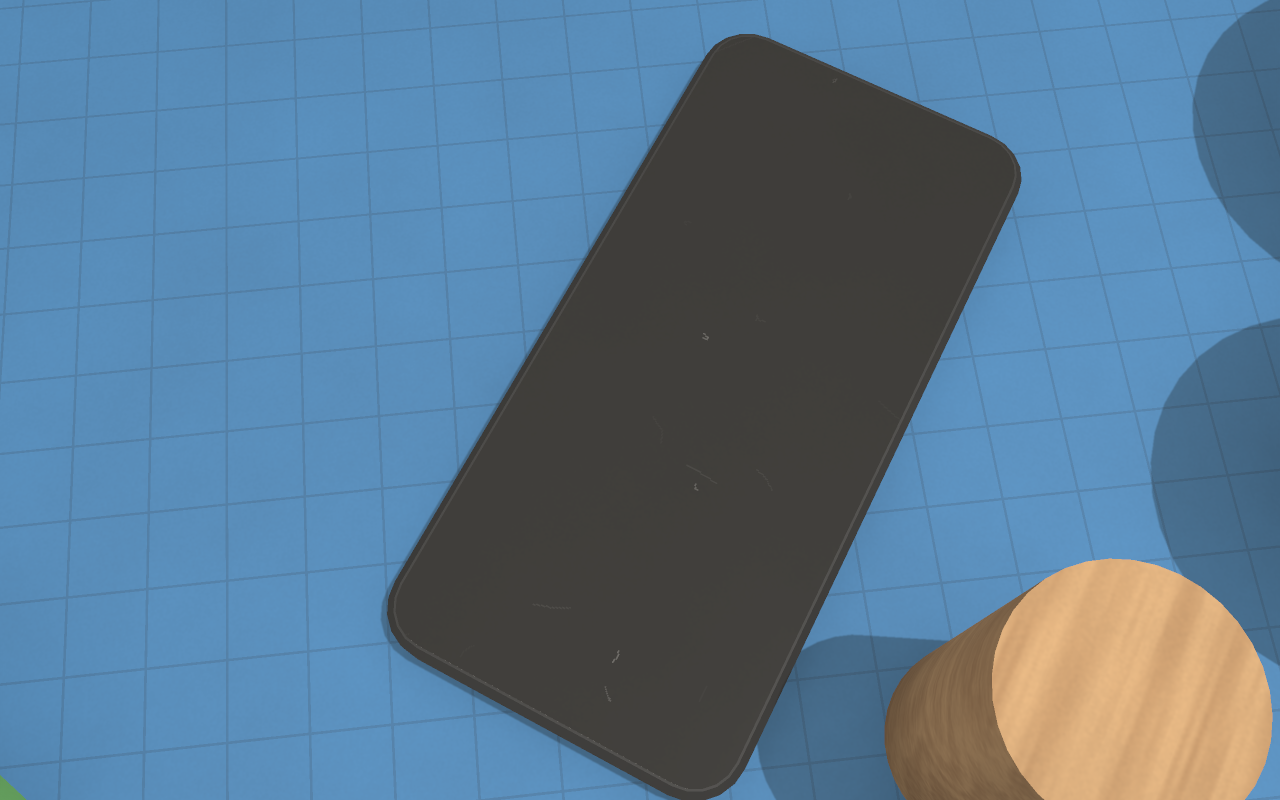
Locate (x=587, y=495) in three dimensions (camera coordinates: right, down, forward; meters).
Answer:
(-0.011, 0.019, 0.255)

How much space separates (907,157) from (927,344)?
4.5cm

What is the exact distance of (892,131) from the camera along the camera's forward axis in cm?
28.3

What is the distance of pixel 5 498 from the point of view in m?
0.262

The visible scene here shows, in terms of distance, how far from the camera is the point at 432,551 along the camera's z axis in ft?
0.823

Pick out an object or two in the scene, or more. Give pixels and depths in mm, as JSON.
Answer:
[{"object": "cylinder", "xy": [1087, 697], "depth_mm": 174}]

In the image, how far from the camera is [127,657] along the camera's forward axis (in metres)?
0.252

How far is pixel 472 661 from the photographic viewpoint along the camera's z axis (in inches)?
9.60

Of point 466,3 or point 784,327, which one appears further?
point 466,3

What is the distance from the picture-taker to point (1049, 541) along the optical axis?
0.261 m

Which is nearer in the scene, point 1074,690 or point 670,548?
point 1074,690

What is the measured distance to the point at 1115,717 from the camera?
17.3 centimetres

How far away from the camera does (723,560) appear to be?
9.87 inches

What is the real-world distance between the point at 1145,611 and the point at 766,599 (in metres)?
0.085

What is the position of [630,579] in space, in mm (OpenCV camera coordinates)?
(-2, 35, 249)

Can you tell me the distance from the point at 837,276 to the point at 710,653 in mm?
85

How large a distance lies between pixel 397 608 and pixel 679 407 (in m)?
0.069

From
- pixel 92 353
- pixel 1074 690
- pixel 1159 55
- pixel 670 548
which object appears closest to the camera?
pixel 1074 690
